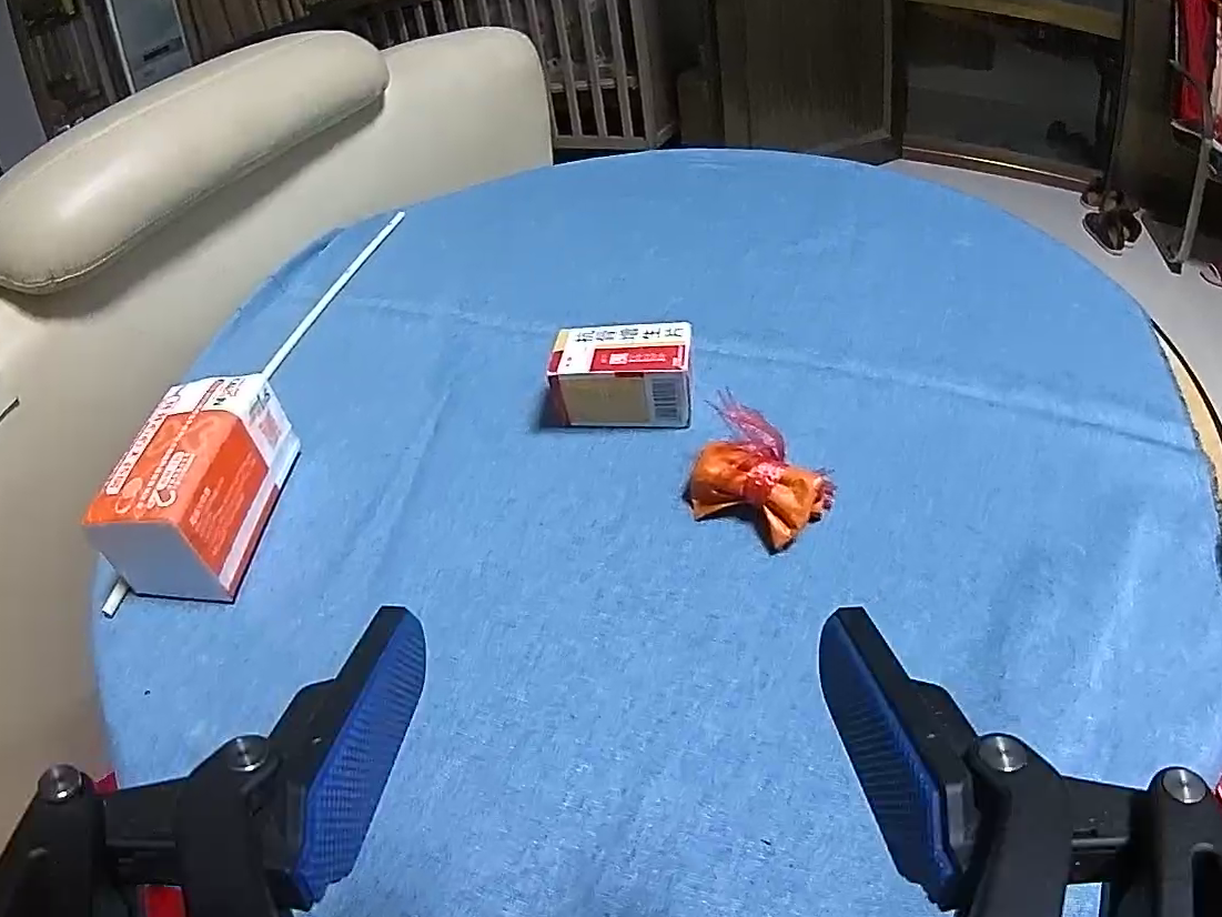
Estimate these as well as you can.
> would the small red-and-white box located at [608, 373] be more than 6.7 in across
No
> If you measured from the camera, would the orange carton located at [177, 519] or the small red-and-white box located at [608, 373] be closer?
The orange carton is the nearer one.
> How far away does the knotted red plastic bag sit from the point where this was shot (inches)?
It's 13.6 in away.
